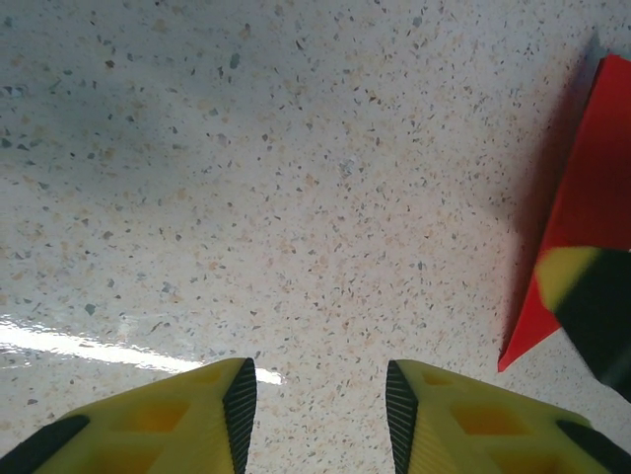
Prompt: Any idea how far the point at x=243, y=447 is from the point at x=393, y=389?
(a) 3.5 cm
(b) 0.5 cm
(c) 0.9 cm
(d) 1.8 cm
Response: a

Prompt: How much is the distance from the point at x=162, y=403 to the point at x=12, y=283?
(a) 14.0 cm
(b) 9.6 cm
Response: b

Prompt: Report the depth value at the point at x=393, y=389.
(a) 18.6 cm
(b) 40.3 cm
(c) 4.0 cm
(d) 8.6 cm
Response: d

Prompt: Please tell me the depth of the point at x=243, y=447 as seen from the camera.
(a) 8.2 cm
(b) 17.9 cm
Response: a

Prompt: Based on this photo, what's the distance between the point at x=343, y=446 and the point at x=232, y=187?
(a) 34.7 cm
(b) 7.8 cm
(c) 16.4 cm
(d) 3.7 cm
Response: c

